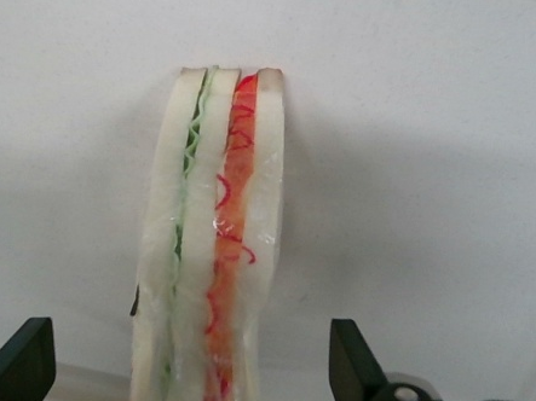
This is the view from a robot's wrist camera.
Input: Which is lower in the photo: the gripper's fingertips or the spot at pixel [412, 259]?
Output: the gripper's fingertips
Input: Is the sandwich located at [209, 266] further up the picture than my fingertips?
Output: yes
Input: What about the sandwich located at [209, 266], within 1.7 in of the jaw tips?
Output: yes
